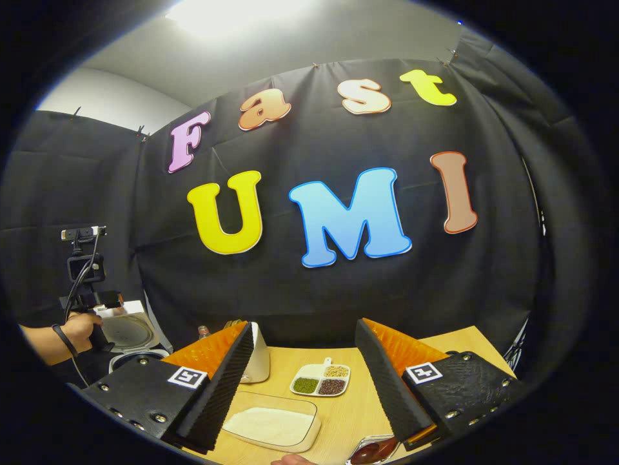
(1) Please report the distance between the lens and the spot at pixel x=283, y=301. (Unit: m)
Solution: 0.689
(2) how about the spot at pixel x=333, y=213, is it farther than 0.35m from the camera
Solution: yes
(3) quick q: the spot at pixel x=222, y=230 farther from cam than the spot at pixel x=385, y=297?
Solution: yes
(4) If I'm looking through this camera, how far away is the spot at pixel x=221, y=166 in m?
Solution: 0.756
(5) how far between the spot at pixel x=333, y=213 and the spot at pixel x=222, y=230
(Unit: m)
Solution: 0.417
(6) For this image, determine the depth of the spot at pixel x=204, y=259. (Unit: m)
Solution: 0.755
